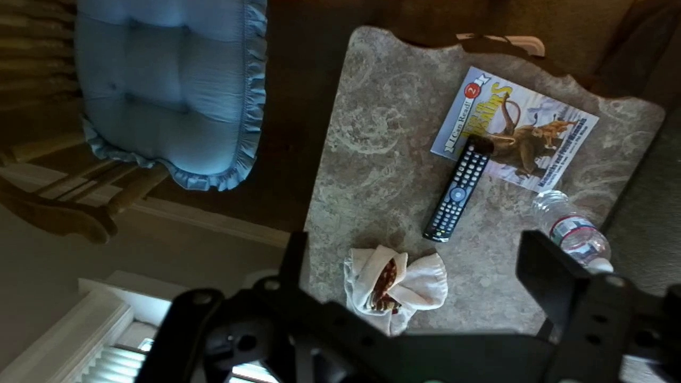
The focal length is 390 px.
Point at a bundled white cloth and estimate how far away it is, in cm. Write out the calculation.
Pixel: (425, 282)
Edges: (344, 290), (448, 290)
Span in pixels = 448 - 344 = 104 px
True span ≈ 20.5 cm
Depth = focal length * true span / span in pixels = 390 * 20.5 / 104 = 76.9 cm
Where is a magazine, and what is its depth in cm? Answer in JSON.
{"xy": [516, 132], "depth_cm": 65.5}
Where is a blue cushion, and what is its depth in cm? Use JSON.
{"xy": [169, 85], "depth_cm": 82.8}
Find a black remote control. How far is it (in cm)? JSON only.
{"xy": [457, 191], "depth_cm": 67.9}
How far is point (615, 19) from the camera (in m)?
1.067
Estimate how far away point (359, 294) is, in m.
0.750
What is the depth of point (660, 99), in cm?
65.8
